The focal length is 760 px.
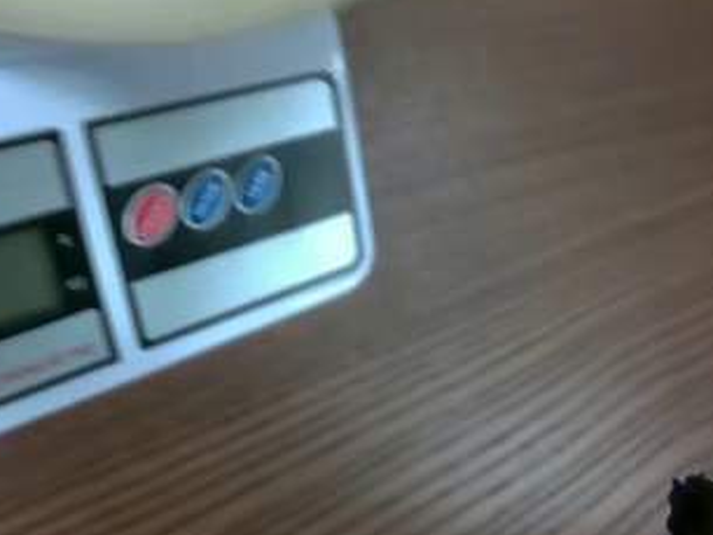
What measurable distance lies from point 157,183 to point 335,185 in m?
0.051

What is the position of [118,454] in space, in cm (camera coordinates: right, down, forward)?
(-6.1, 4.8, 19.4)

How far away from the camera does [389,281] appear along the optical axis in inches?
9.45

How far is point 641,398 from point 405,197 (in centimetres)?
14.7

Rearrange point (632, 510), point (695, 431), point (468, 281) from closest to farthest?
point (468, 281), point (632, 510), point (695, 431)

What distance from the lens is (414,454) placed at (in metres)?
0.250

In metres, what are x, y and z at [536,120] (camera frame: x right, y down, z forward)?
(0.065, -0.053, 0.274)

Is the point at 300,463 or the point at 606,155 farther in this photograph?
the point at 606,155

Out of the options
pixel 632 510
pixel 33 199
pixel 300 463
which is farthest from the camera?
pixel 632 510

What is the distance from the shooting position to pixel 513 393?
0.273 meters

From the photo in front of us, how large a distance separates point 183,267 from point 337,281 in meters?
0.046

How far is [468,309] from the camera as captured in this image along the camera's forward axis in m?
0.260

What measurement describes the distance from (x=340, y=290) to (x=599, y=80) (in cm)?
14.9

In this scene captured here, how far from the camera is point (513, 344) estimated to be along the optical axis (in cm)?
27.2

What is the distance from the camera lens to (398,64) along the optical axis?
0.238 m

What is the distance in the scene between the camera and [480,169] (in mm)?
260

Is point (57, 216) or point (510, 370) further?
point (510, 370)

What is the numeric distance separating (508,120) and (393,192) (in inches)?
2.24

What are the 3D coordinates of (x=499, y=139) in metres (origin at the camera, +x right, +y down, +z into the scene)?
(0.049, -0.045, 0.264)

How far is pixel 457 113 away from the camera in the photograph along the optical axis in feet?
0.828

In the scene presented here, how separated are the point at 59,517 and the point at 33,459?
0.017 metres

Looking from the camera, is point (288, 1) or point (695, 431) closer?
point (288, 1)

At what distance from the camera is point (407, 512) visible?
0.817 ft
